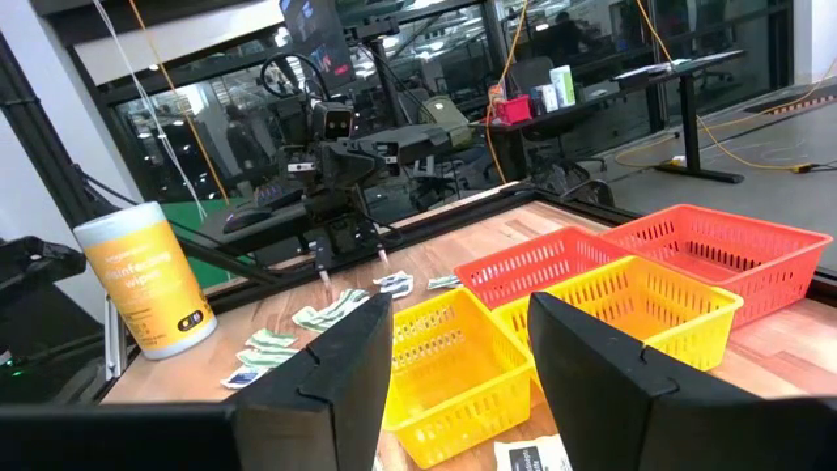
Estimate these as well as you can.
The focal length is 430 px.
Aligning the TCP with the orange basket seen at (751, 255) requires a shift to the right.
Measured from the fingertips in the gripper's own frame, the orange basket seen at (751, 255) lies 29.0 cm to the right, 9.9 cm down and 26.4 cm forward.
